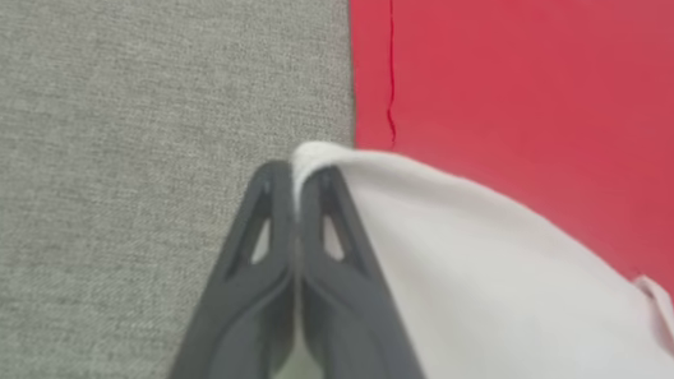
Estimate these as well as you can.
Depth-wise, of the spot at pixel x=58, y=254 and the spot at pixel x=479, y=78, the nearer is the spot at pixel x=58, y=254.
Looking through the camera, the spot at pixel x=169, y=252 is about 16 centimetres away.
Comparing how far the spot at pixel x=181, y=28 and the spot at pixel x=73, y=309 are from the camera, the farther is the spot at pixel x=181, y=28.
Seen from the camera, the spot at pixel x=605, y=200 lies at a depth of 22 centimetres.
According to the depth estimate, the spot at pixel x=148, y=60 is 21 centimetres from the camera.
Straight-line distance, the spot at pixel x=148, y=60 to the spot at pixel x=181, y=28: 2 centimetres.
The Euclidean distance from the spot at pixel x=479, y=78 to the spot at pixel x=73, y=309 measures 16 centimetres.
